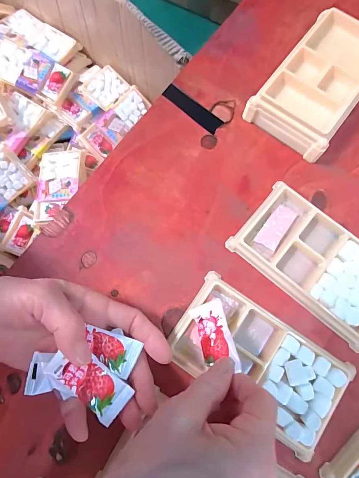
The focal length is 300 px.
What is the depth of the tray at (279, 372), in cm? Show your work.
Edge pixels: (182, 315), (332, 416)
Physical span ≈ 14.0 cm
Apparent span = √((332 - 182)² + (416 - 315)²) = 181 px
Depth = focal length × physical span / apparent span = 300 × 14.0 / 181 = 23.2 cm
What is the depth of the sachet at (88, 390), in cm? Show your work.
Edge pixels: (53, 357), (121, 411)
Physical span ≈ 5.7 cm
Apparent span = √((121 - 53)² + (411 - 357)²) = 87 px
Depth = focal length × physical span / apparent span = 300 × 5.7 / 87 = 19.7 cm
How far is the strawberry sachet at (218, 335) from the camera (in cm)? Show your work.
Edge pixels: (213, 299), (236, 373)
Physical span ≈ 5.7 cm
Apparent span = √((236 - 213)² + (373 - 299)²) = 77 px
Depth = focal length × physical span / apparent span = 300 × 5.7 / 77 = 22.2 cm
